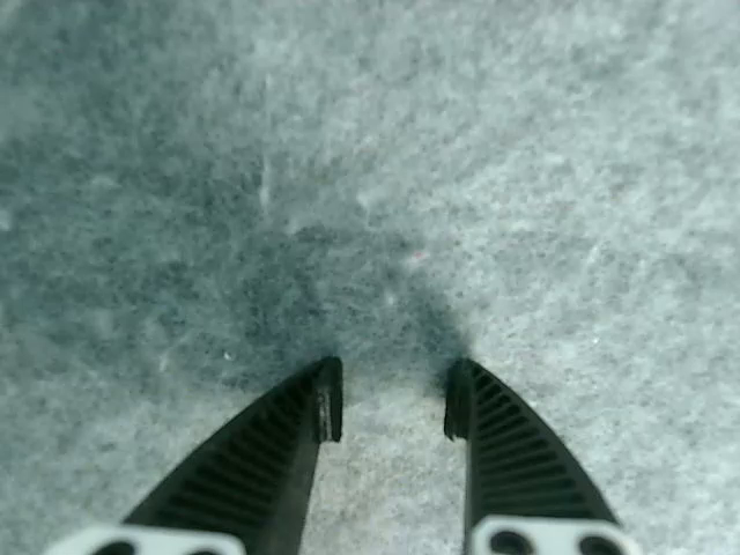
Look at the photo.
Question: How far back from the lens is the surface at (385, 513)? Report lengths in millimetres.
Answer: 128 mm

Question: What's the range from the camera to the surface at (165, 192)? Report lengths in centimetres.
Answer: 11.2 cm

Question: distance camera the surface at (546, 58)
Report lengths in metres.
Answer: 0.105 m

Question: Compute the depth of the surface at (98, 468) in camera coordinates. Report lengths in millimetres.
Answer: 124 mm

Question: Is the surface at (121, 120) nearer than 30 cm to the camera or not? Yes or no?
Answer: yes

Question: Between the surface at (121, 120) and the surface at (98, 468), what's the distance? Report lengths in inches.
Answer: 3.2 in

